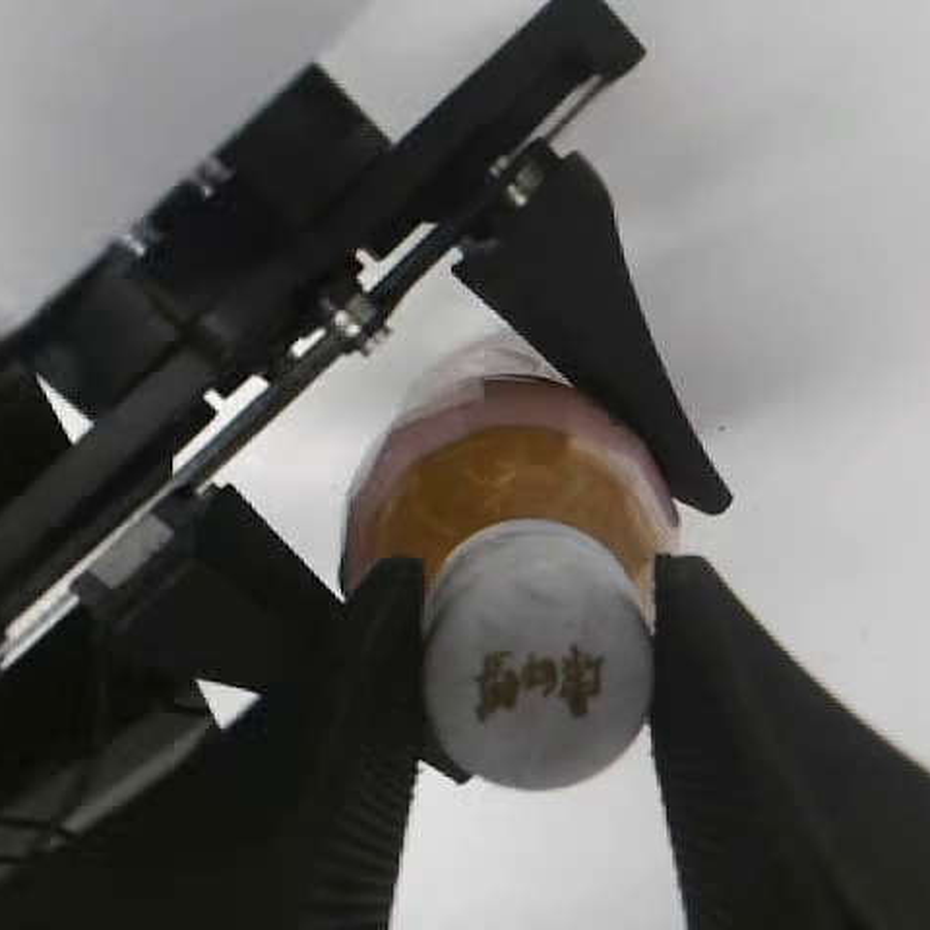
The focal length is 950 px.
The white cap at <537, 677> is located 0.3 in from the end effector's fingertips.
